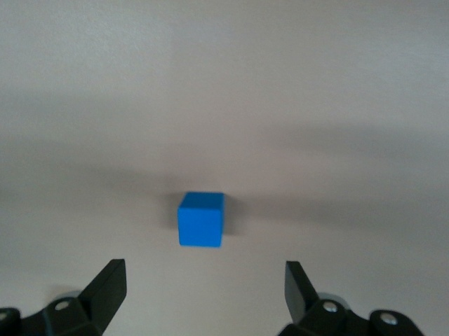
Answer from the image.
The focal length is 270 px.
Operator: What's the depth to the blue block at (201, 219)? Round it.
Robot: approximately 30 centimetres
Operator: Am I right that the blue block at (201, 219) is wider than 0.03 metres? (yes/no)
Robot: yes
